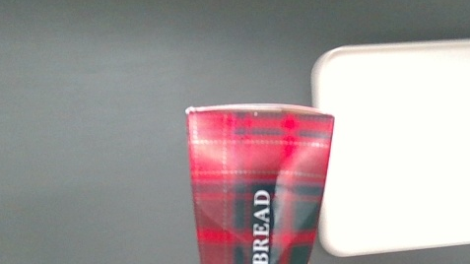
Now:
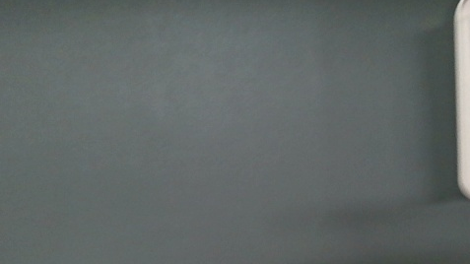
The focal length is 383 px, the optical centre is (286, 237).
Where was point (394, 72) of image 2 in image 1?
hidden
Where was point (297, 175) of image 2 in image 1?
[153, 225]
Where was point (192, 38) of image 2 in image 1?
[34, 74]
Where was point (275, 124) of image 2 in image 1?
[128, 171]
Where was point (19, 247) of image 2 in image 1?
out of view
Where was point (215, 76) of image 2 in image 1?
[61, 116]
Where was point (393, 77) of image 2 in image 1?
hidden
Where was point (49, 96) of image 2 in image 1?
out of view
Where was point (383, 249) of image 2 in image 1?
out of view
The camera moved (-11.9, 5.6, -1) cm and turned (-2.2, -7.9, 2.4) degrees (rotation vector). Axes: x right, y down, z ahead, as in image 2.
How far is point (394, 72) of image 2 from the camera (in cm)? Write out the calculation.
Match in image 1: hidden, so can't triangulate
Depth ≈ 48.6 cm
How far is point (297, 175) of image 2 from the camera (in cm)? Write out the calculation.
Match in image 1: (153, 225)
Lens distortion: small
Corrected for the turn = (153, 225) rotated by (2.2, 7.9, -2.4) degrees = (209, 215)
Shift in x = 209 − 297 = -88 px
Pixels from centre = 209 − 286 = -77 px
Depth = (focal length × move right − pixels from centre × move ahead) ÷ shift = (383 × (-11.9) − (-77) × (-1)) ÷ (-88) = (-4557.7 − 77) ÷ (-88) = -4634.7 ÷ (-88) = 52.7 cm
